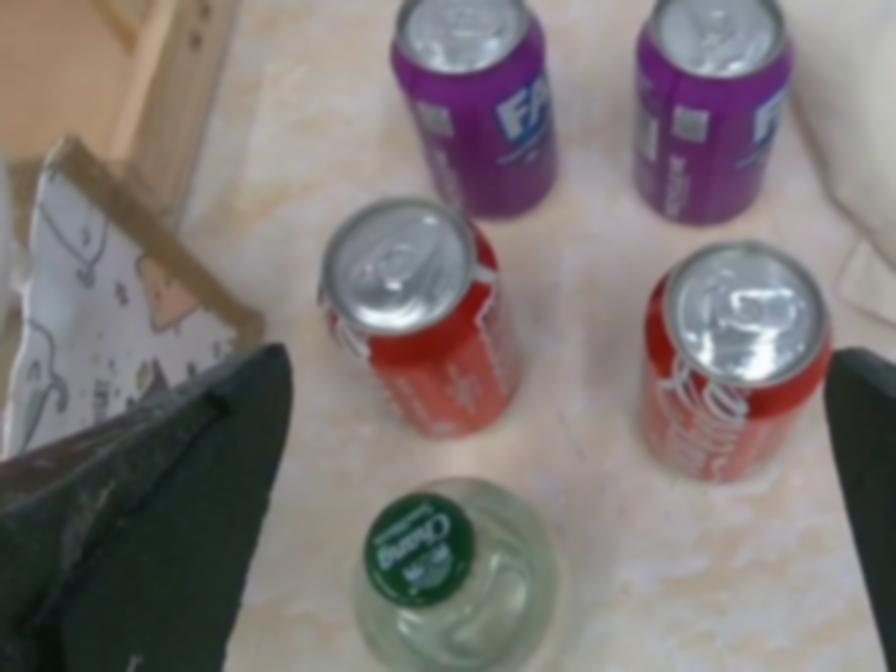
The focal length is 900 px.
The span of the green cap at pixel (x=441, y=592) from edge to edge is 2.6 cm.
